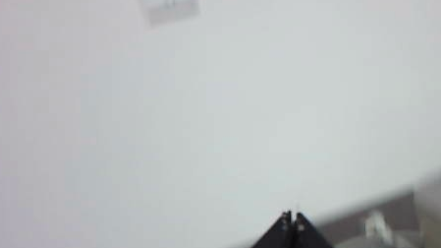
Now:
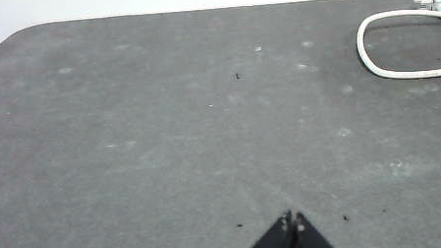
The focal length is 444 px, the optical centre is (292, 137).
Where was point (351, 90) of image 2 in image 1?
out of view
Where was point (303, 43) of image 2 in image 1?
out of view
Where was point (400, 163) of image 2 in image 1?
out of view
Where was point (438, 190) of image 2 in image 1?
out of view
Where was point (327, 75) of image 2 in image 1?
out of view
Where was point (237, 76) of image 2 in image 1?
out of view
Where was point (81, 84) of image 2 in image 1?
out of view
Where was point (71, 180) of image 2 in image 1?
out of view
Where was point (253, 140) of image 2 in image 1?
out of view
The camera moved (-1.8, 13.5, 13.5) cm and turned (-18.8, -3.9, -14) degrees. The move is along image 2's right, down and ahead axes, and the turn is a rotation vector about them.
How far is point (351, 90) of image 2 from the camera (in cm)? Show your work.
Same point in image 1: out of view, so can't triangulate
Depth by eye ≈ 46.9 cm
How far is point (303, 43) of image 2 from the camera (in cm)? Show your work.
Same point in image 1: out of view, so can't triangulate
Depth by eye ≈ 58.6 cm
